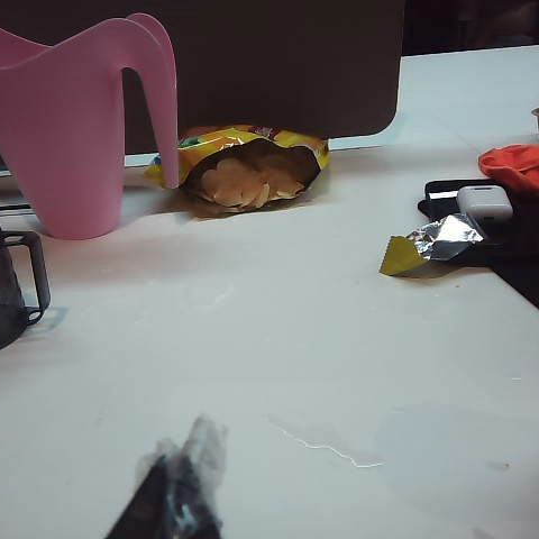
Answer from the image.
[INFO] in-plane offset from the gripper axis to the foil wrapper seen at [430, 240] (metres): right 0.180 and down 0.127
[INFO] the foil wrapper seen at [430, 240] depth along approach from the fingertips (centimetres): 32.6
